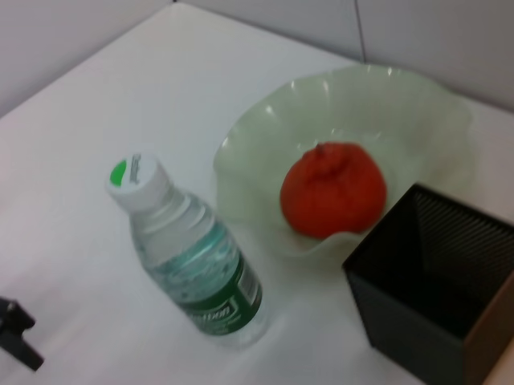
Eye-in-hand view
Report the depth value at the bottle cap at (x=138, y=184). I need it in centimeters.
Roughly 26.1 centimeters.
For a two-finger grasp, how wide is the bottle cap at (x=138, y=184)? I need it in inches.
Somewhere near 1.2 inches.
